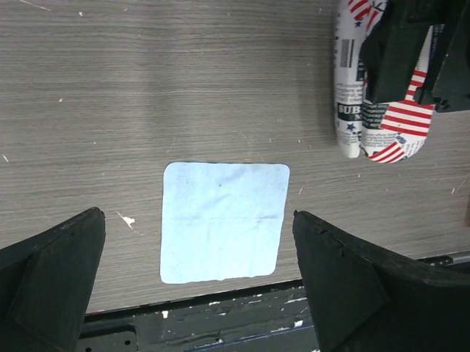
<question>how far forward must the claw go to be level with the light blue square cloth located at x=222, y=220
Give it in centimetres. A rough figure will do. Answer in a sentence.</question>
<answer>Measured along the approach axis, the fingertips are short of the light blue square cloth located at x=222, y=220 by 10 centimetres.</answer>
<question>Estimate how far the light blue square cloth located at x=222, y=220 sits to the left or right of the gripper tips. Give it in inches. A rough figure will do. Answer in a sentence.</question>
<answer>The lateral offset of the light blue square cloth located at x=222, y=220 from the gripper fingertips is 1 inch to the right.</answer>
